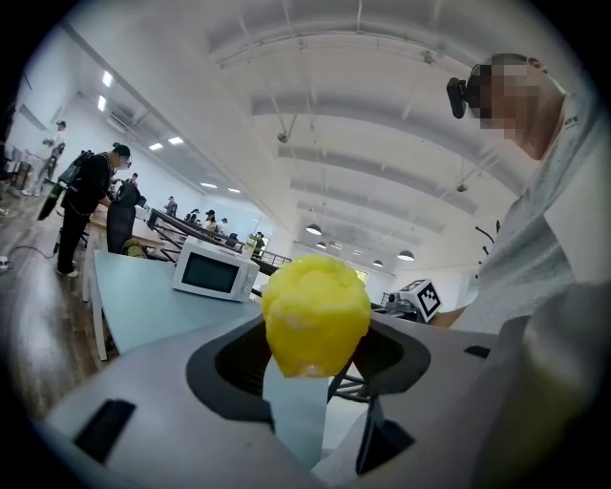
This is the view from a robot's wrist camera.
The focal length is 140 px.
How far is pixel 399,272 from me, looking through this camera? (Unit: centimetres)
It's 700.7 cm away.

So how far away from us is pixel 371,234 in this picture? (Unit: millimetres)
Roughly 6085 mm.

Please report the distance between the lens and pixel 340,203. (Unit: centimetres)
Pixel 340,203 sits about 510.0 cm away.

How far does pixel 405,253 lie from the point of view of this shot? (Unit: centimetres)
It's roughly 392.8 cm from the lens.

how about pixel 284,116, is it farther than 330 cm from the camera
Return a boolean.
False

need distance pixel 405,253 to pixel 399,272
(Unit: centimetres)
Approximately 391.3 cm.

